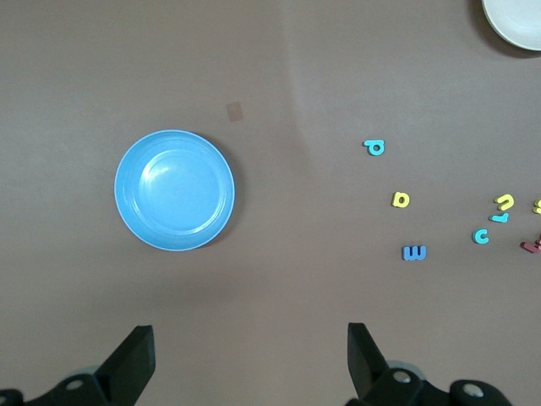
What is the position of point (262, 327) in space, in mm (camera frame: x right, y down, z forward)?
(-19, 215, 581)

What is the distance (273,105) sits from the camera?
1.757 ft

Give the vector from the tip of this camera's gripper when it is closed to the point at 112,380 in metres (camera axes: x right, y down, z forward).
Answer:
(-0.046, -0.001, -0.050)

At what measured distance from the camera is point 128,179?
53.9 centimetres

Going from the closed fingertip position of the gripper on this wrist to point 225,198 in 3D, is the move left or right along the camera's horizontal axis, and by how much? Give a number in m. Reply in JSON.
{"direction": "left", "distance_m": 0.069}

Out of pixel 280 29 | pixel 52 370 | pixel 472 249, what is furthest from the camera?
pixel 52 370

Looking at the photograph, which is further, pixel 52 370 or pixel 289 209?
pixel 52 370

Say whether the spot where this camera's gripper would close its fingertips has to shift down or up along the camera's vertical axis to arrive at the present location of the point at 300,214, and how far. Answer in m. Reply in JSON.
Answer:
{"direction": "up", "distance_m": 0.049}

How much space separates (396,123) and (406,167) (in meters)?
0.074

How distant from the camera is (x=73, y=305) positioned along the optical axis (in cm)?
58.6

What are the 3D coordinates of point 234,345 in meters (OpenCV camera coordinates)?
(-0.069, 0.249, 0.587)

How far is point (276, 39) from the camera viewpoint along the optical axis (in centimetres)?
52.3

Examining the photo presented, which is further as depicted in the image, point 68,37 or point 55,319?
point 55,319

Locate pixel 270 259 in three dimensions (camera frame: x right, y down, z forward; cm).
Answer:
(-0.4, 9.1, 56.6)

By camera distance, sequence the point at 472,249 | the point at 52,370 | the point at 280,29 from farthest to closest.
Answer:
the point at 52,370, the point at 472,249, the point at 280,29

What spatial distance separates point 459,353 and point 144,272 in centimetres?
57.7

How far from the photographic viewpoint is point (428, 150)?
538 mm

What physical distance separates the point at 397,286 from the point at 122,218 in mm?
492

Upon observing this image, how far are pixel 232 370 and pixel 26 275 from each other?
40.6cm

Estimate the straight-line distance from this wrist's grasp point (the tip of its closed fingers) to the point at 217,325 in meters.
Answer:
0.453

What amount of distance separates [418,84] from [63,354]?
2.565 feet

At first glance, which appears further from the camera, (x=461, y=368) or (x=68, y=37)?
(x=461, y=368)

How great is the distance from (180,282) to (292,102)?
36.2 cm

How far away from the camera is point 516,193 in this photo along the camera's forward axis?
1.778ft

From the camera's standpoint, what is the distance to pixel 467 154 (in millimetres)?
537

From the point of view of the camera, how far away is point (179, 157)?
1.784ft

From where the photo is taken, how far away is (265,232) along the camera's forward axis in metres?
0.561
